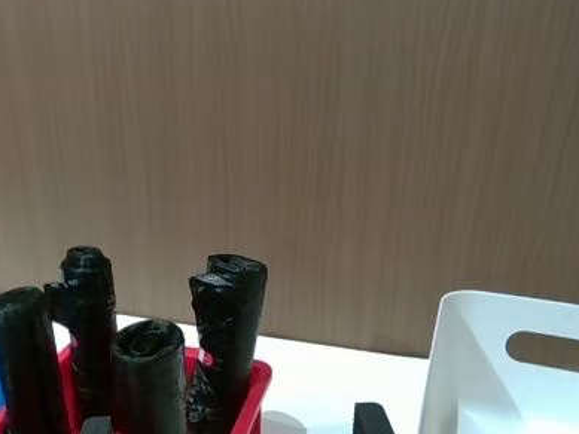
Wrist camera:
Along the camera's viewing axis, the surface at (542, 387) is 509mm out.
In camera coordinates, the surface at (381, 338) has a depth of 626mm.
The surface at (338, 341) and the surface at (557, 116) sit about 301mm from each other.
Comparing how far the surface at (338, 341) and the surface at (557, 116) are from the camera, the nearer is the surface at (557, 116).
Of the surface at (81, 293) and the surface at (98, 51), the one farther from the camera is the surface at (98, 51).
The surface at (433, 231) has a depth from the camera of 576mm.
